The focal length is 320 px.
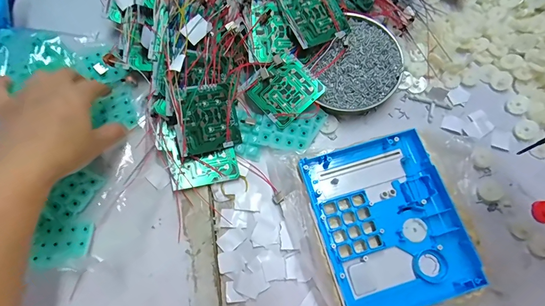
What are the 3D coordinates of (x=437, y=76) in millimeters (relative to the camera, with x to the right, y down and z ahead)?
(209, -97, 402)

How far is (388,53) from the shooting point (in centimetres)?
38.9

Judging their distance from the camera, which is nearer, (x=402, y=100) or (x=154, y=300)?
(x=154, y=300)

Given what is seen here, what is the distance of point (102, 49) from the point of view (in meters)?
0.399

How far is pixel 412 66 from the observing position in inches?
15.95

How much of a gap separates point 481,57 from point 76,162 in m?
0.477

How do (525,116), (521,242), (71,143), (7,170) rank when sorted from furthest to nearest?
(525,116), (521,242), (71,143), (7,170)

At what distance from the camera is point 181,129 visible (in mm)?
336

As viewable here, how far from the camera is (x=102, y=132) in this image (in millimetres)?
308

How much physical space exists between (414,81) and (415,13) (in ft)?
0.311

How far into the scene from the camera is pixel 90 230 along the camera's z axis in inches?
13.15

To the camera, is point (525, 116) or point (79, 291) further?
point (525, 116)

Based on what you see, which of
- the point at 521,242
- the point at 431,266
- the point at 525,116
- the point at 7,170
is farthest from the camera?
the point at 525,116

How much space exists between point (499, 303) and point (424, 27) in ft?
1.075

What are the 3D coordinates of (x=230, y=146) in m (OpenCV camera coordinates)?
(-0.049, -0.008, 0.365)

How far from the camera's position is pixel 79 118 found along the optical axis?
283 mm

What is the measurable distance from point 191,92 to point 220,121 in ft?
0.144

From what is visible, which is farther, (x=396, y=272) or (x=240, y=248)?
(x=240, y=248)

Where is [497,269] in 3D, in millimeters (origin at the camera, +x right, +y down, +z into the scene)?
(237, 122, 334)

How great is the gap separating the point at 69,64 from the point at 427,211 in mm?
421

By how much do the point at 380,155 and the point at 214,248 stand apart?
20.3 cm

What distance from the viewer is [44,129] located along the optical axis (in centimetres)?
25.8

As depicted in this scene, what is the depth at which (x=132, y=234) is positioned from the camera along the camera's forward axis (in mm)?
336
